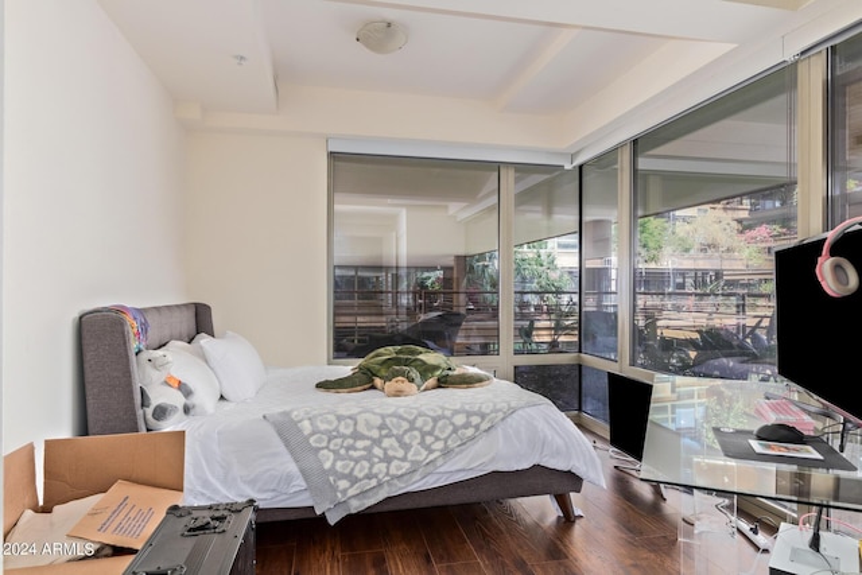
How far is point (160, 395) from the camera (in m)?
2.146
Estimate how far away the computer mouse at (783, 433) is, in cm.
160.2
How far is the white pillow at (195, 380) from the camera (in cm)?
239.1
